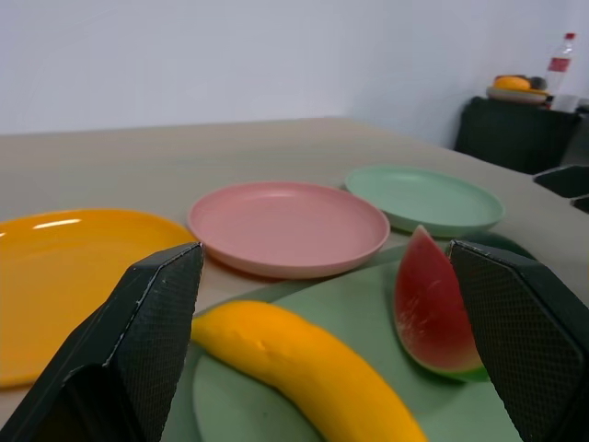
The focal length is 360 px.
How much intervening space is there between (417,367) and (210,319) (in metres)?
0.129

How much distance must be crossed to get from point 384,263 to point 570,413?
27.1 centimetres

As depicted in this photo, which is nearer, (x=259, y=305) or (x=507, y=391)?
(x=507, y=391)

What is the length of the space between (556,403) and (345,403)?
0.109 m

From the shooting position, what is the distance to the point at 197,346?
0.216 metres

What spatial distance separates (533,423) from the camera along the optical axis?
6.7cm

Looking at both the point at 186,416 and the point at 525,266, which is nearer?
the point at 525,266

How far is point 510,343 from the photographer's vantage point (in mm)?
74

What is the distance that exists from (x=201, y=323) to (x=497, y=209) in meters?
0.380

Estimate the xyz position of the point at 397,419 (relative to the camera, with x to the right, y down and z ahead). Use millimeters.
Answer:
(42, 82, 150)

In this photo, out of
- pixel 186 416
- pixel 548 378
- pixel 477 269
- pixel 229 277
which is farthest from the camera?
pixel 229 277

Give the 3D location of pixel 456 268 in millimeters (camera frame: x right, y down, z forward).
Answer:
(44, 13, 98)

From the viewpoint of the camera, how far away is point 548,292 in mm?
67

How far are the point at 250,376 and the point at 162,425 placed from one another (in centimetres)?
13.6

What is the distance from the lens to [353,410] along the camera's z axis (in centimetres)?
15.5

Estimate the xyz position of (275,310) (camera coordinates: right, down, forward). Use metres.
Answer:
(-0.011, 0.050, 0.207)

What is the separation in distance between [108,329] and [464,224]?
41.9 centimetres

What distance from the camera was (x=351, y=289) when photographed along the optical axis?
286 mm

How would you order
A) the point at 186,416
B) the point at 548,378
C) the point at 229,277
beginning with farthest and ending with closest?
the point at 229,277 → the point at 186,416 → the point at 548,378

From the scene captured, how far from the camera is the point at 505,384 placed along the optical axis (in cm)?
7.6

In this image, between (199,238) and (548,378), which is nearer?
(548,378)

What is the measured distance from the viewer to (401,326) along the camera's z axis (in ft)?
0.781

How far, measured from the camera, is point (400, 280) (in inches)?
10.29
